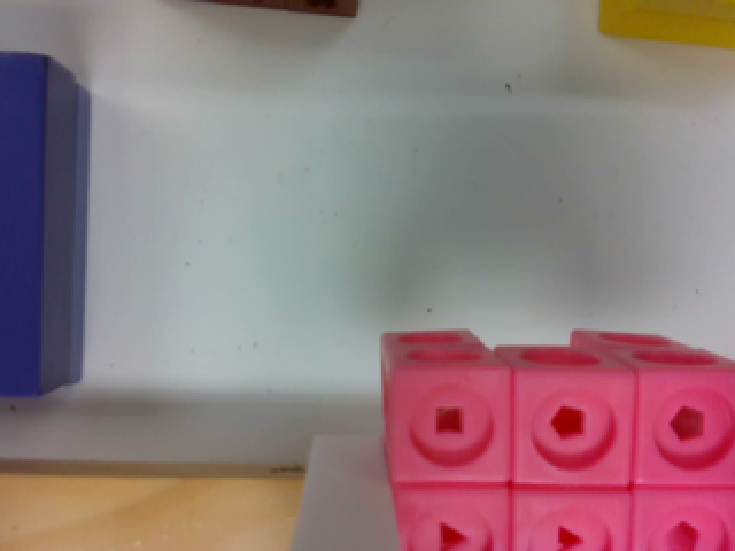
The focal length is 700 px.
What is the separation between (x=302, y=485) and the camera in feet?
0.58

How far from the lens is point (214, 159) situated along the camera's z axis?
19.4 centimetres

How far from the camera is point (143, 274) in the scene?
194 millimetres

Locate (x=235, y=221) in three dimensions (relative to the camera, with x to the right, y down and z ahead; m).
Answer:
(-0.037, -0.015, 0.195)

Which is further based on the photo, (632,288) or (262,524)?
(632,288)

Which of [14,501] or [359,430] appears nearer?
[14,501]

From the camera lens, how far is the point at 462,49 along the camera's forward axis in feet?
0.65

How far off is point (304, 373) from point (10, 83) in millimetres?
102

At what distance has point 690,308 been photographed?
0.664 feet

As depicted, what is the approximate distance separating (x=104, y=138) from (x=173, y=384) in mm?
70

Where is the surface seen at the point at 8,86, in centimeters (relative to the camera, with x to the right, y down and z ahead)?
(-8.3, -4.3, 16.3)

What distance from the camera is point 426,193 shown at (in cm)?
19.8

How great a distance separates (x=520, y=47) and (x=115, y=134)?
11.4 cm

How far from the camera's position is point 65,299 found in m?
0.18

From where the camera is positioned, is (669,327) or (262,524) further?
(669,327)

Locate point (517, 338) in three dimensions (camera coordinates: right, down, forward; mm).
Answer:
(42, 18, 200)

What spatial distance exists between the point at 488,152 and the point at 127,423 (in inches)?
4.91

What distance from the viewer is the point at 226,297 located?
0.640 ft

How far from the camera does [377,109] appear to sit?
0.645 ft

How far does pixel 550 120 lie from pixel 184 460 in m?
0.14

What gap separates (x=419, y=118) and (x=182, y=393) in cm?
10.1
